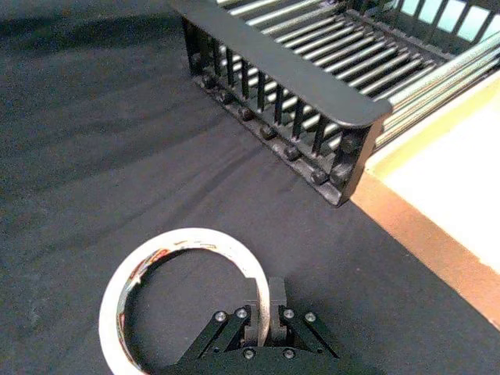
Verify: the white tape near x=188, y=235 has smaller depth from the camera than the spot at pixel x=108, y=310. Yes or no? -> No
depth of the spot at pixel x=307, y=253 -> 8.3 inches
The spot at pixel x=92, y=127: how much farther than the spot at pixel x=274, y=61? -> 3.8 inches
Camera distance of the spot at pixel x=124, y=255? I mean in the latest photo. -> 8.3 inches
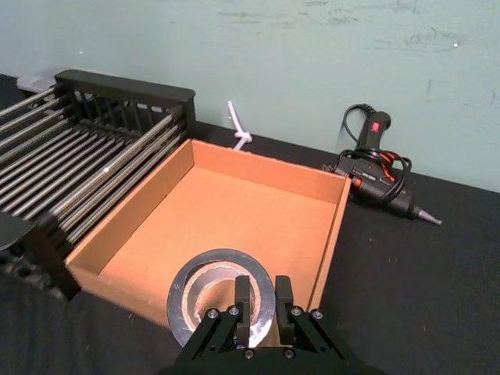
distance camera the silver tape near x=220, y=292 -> 10.4 inches
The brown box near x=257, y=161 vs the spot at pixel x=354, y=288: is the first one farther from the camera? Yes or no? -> Yes
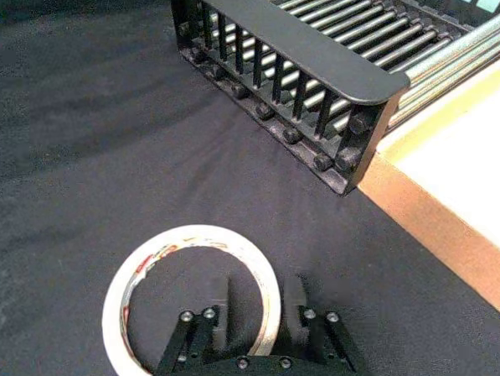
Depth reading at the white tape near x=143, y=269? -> 7.4 inches
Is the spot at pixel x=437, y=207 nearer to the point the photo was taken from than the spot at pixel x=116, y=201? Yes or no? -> Yes
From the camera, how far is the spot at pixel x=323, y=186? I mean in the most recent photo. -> 9.0 inches
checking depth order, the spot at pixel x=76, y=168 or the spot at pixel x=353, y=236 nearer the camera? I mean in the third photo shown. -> The spot at pixel x=353, y=236
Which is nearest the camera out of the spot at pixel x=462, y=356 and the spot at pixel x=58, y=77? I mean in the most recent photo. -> The spot at pixel x=462, y=356
